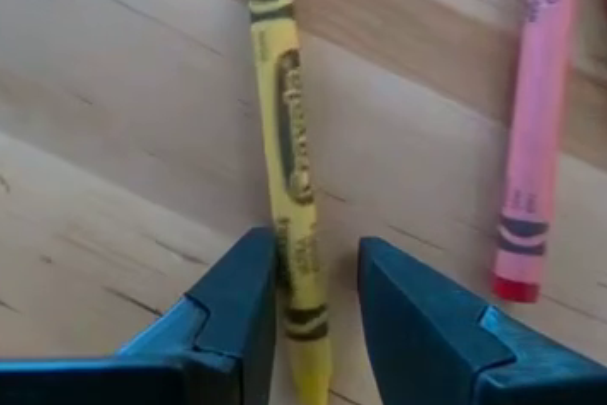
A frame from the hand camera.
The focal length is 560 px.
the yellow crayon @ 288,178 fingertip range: 1.7cm
